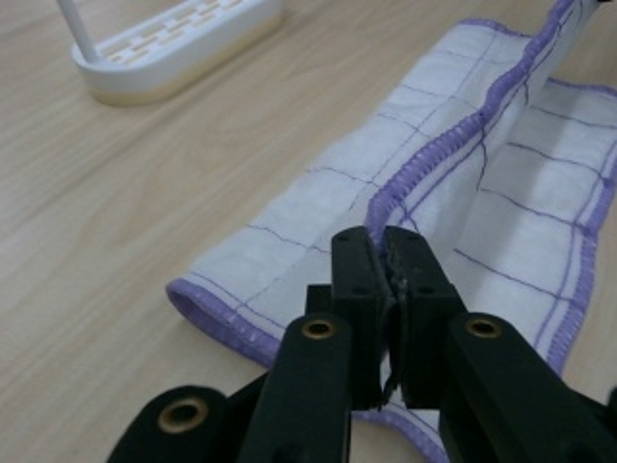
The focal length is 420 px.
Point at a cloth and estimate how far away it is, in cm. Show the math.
Location: (481, 161)
Edges: (362, 128), (566, 354)
Size in pixels = sqrt((566 - 362)^2 + (354 - 128)^2) = 304 px
True size: about 15.4 cm
Depth = focal length * true size / size in pixels = 420 * 15.4 / 304 = 21.3 cm
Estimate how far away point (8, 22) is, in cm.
32.8
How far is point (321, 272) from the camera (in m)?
0.18
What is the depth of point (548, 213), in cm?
21.0
